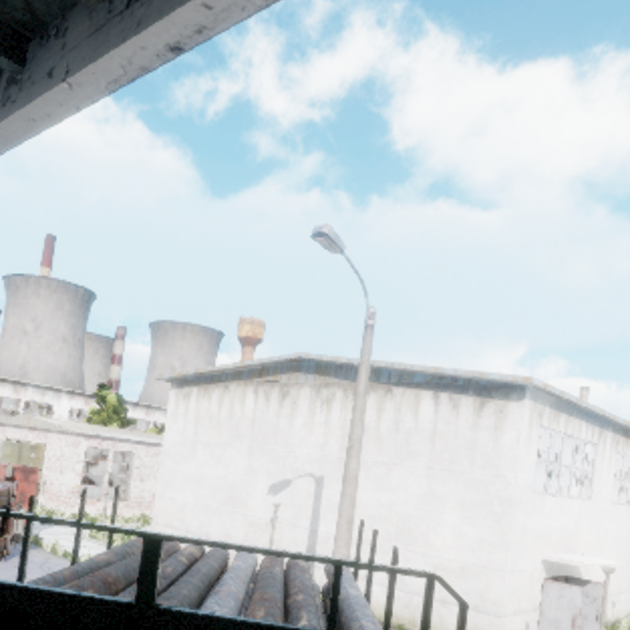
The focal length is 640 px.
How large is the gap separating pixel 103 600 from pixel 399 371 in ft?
63.9

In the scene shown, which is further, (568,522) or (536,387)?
(568,522)

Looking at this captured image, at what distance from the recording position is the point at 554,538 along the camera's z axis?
2113 cm

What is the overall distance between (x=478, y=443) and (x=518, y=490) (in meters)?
1.76

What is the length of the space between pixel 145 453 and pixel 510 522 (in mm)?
26870

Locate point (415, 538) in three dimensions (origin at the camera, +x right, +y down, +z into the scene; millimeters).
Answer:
(3193, 7206, 20097)

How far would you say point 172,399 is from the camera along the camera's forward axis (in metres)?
29.3

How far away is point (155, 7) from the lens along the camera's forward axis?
180 inches

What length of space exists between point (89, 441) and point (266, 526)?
17132 mm

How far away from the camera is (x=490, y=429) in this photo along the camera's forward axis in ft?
64.6

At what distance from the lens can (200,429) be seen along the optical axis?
90.5ft

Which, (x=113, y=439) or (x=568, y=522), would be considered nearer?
(x=568, y=522)

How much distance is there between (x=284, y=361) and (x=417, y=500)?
7624mm

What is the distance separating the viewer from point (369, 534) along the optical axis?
69.3 ft

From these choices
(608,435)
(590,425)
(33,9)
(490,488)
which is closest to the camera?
(33,9)

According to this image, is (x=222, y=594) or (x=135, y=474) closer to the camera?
(x=222, y=594)

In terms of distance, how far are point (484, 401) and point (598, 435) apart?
7.10m

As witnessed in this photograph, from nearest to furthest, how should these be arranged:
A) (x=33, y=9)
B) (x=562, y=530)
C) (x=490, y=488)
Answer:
(x=33, y=9)
(x=490, y=488)
(x=562, y=530)

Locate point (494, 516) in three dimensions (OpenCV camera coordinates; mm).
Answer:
(5200, 6003, 18845)

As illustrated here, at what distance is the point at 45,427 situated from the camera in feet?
124

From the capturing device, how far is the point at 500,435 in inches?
766

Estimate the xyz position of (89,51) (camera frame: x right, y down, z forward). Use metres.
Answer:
(-1.72, -1.93, 5.09)

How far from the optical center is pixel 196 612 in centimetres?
310
